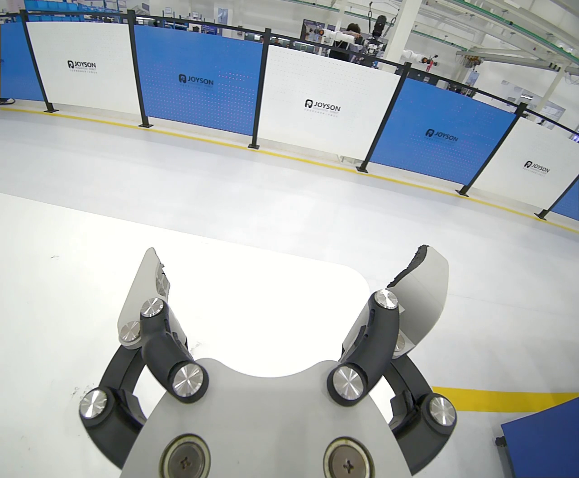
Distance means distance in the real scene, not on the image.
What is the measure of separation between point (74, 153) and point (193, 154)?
41.25 inches

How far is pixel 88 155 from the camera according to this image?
1.991 meters

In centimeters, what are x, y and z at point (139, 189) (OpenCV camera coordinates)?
(-103.5, -38.2, 174.3)

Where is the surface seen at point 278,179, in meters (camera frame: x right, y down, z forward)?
(0.076, -0.550, 2.098)

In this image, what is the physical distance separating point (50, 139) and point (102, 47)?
111.1cm

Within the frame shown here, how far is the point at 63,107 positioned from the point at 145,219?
2512 millimetres

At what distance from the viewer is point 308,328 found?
0.359 m

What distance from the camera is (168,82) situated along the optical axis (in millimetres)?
2248

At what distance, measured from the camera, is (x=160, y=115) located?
246.9 cm

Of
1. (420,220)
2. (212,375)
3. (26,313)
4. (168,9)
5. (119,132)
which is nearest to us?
(212,375)

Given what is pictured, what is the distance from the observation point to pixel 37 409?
23.9 centimetres

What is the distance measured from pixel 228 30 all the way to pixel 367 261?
256.1 centimetres

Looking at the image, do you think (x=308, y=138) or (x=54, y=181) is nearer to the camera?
(x=54, y=181)

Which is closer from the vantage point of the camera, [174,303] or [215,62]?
[174,303]

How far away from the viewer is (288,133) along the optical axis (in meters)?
2.407

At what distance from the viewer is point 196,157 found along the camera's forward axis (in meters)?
2.199

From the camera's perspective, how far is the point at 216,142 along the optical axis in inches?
97.63

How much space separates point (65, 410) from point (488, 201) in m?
3.892

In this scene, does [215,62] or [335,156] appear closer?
[215,62]

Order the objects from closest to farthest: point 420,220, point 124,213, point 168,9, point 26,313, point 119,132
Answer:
point 26,313, point 124,213, point 420,220, point 119,132, point 168,9

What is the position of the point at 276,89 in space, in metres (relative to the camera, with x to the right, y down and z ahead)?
(0.077, -1.502, 2.144)

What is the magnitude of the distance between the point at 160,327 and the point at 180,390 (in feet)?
0.098

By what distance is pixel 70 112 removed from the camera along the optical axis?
2.595 meters
